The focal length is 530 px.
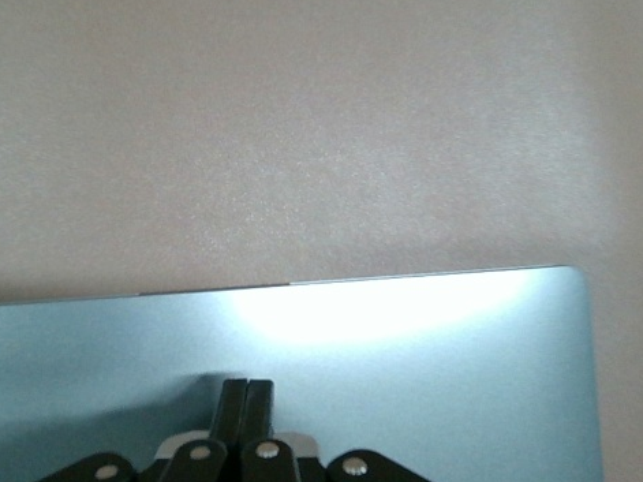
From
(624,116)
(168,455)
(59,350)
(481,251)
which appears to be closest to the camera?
(168,455)

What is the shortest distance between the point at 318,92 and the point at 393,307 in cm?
9.0

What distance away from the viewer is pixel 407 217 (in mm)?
217

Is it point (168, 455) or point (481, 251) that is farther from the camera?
point (481, 251)

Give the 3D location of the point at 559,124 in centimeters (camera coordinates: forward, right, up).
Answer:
(23.9, 10.5, 5.2)

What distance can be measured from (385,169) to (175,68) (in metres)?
0.091

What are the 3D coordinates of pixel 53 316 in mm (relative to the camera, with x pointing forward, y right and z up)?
(175, -91, -26)

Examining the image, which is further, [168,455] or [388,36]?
[388,36]

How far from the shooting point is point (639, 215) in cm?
24.9

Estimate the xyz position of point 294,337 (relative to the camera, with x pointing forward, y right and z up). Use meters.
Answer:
(0.199, -0.011, -0.036)

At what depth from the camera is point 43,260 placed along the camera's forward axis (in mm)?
179

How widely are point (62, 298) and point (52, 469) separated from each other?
5.6 centimetres

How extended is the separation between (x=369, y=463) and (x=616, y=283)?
18.0cm

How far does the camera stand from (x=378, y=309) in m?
0.210

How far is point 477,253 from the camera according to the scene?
22.6 centimetres

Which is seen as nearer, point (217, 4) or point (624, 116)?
point (217, 4)

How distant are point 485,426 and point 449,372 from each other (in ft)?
0.087

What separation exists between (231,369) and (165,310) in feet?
0.104

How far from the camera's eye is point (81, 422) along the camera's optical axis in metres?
0.176

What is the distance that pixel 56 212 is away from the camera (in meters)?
0.180

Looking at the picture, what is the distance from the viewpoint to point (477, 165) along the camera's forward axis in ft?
0.745

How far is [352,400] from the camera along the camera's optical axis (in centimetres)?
20.5

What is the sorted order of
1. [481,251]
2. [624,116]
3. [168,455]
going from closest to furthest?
[168,455], [481,251], [624,116]
